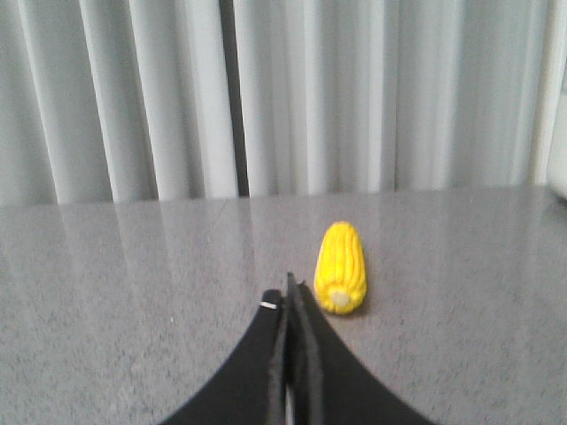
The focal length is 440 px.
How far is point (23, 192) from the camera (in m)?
0.862
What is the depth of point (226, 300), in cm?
46.4
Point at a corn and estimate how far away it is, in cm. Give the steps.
Location: (339, 272)
Opposite edges: (316, 267), (364, 267)
Size in pixels = 364 - 316 = 48 px
Actual size ≈ 4.8 cm
Depth = focal length * actual size / size in pixels = 440 * 4.8 / 48 = 44.0 cm
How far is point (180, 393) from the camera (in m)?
0.339
